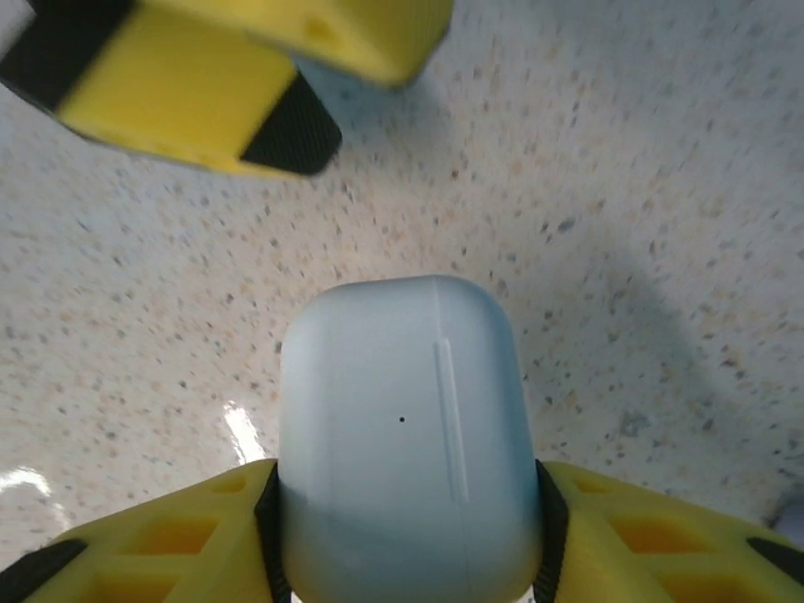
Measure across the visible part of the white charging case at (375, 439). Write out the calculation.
Physical span ≈ 4.1 cm
Edge pixels: (280, 439), (529, 439)
Span in the image = 529 - 280 = 249 px
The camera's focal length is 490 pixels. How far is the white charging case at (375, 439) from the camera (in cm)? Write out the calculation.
Distance = focal length · physical span / span in the image = 490 · 4.1 / 249 = 8.1 cm
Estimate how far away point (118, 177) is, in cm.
20.3
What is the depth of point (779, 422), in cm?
13.5
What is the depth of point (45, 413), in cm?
19.1
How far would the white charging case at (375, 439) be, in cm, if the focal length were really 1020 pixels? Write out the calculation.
Distance = focal length · physical span / span in the image = 1020 · 4.1 / 249 = 16.8 cm
